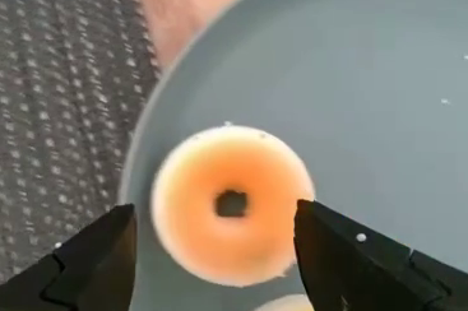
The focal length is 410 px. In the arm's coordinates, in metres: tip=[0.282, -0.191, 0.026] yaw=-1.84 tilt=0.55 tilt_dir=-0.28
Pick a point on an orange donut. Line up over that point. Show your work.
Orange donut: pixel (231, 182)
Spot straight below the gripper: (207, 214)
Offset right in the picture ≈ 0.007 m
Offset up in the picture ≈ 0.009 m
Picture right, in the arm's axes = (cos(yaw), sin(yaw)) = (cos(-1.84), sin(-1.84)) = (-0.266, -0.964)
Picture up, in the arm's axes = (-sin(yaw), cos(yaw)) = (0.964, -0.266)
Move = offset right × picture right + offset up × picture up = 0.007 × (-0.266, -0.964) + 0.009 × (0.964, -0.266) = (0.007, -0.009) m
Goal = tip + move = (0.282, -0.191) + (0.007, -0.009) = (0.289, -0.200) m
Length of the move = √(0.007² + (-0.009)²) = 0.011 m
Lined up before the move (within 0.02 m)? 0.011 < 0.02, so yes
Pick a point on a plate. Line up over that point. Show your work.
Plate: pixel (393, 55)
Spot straight below the gripper: (207, 214)
Offset right in the picture ≈ 0.070 m
Offset up in the picture ≈ 0.058 m
Picture right, in the arm's axes = (cos(yaw), sin(yaw)) = (cos(-1.84), sin(-1.84)) = (-0.266, -0.964)
Picture up, in the arm's axes = (-sin(yaw), cos(yaw)) = (0.964, -0.266)
Move = offset right × picture right + offset up × picture up = 0.070 × (-0.266, -0.964) + 0.058 × (0.964, -0.266) = (0.037, -0.083) m
Goal = tip + move = (0.282, -0.191) + (0.037, -0.083) = (0.319, -0.274) m
Length of the move = √(0.037² + (-0.083)²) = 0.091 m
Lined up before the move (within 0.02 m)? 0.091 ≥ 0.02, so no
